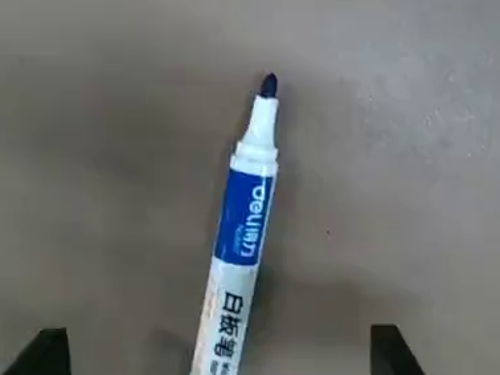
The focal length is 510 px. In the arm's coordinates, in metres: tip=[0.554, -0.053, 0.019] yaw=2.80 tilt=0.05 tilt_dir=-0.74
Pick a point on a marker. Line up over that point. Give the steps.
Marker: at (232, 274)
Going straight down, the gripper lands at: (226, 324)
Error right in the image ≈ 0.002 m
Error up in the image ≈ 0.016 m
Image right, in the arm's axes = (cos(yaw), sin(yaw)) = (cos(2.80), sin(2.80)) = (-0.942, 0.335)
Image up, in the arm's axes = (-sin(yaw), cos(yaw)) = (-0.335, -0.942)
Move = error right · image right + error up · image up = 0.002 · (-0.942, 0.335) + 0.016 · (-0.335, -0.942) = (-0.007, -0.014) m
Goal = tip + move = (0.554, -0.053) + (-0.007, -0.014) = (0.547, -0.067) m
Length of the move = √((-0.007)² + (-0.014)²) = 0.016 m
Lined up already (within 0.02 m)? 0.016 < 0.02, so yes
